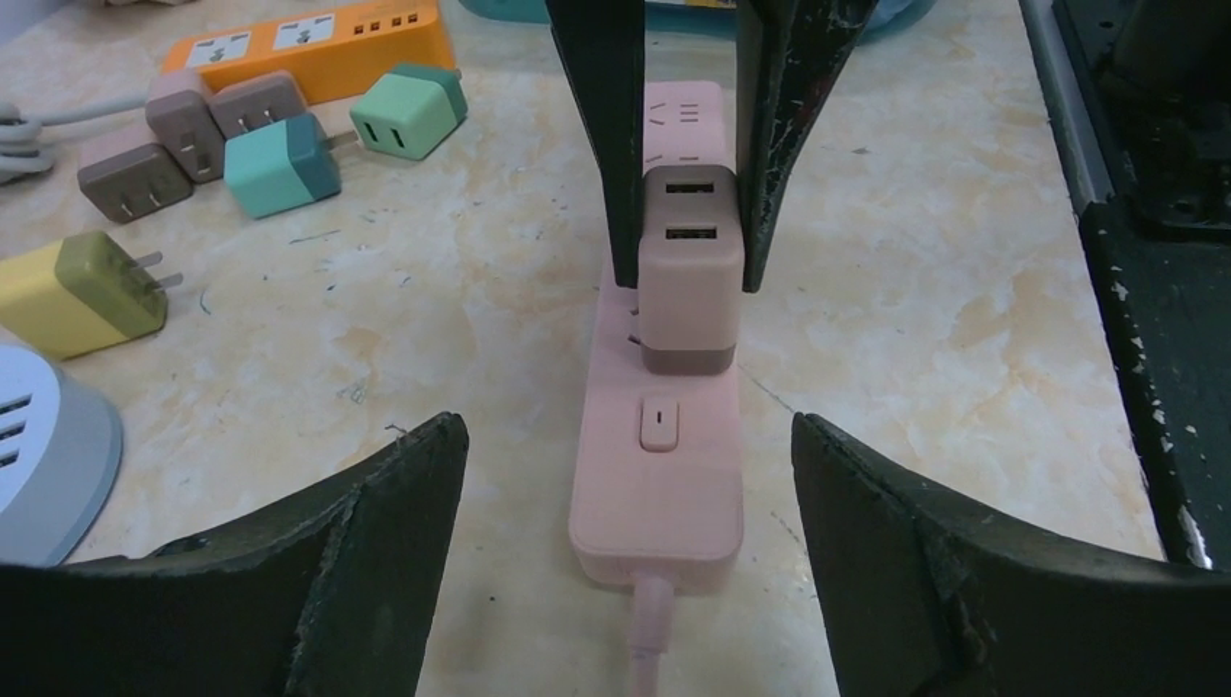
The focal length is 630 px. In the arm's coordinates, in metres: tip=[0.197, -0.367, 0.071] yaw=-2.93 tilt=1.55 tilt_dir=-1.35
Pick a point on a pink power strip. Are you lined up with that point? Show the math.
Pink power strip: pixel (655, 516)
Going straight down, the gripper lands at: (636, 467)
Offset right in the image ~ 0.004 m
Offset up in the image ~ -0.013 m
Image right, in the arm's axes = (cos(yaw), sin(yaw)) = (cos(-2.93), sin(-2.93)) = (-0.978, -0.210)
Image up, in the arm's axes = (-sin(yaw), cos(yaw)) = (0.210, -0.978)
Move = offset right * image right + offset up * image up = 0.004 * (-0.978, -0.210) + (-0.013) * (0.210, -0.978) = (-0.007, 0.012) m
New position = tip + move = (0.197, -0.367) + (-0.007, 0.012) = (0.190, -0.355) m
Length of the move = sqrt((-0.007)**2 + 0.012**2) = 0.014 m
Lined up (within 0.02 m)? 0.014 < 0.02, so yes
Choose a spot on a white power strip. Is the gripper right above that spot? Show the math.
White power strip: pixel (61, 431)
Going straight down, the gripper lands at: (636, 467)
Offset right in the image ~ -0.195 m
Offset up in the image ~ 0.029 m
Image right, in the arm's axes = (cos(yaw), sin(yaw)) = (cos(-2.93), sin(-2.93)) = (-0.978, -0.210)
Image up, in the arm's axes = (-sin(yaw), cos(yaw)) = (0.210, -0.978)
Move = offset right * image right + offset up * image up = -0.195 * (-0.978, -0.210) + 0.029 * (0.210, -0.978) = (0.197, 0.013) m
New position = tip + move = (0.197, -0.367) + (0.197, 0.013) = (0.394, -0.354) m
Length of the move = sqrt(0.197**2 + 0.013**2) = 0.197 m
Lined up (within 0.02 m)? 0.197 >= 0.02, so no
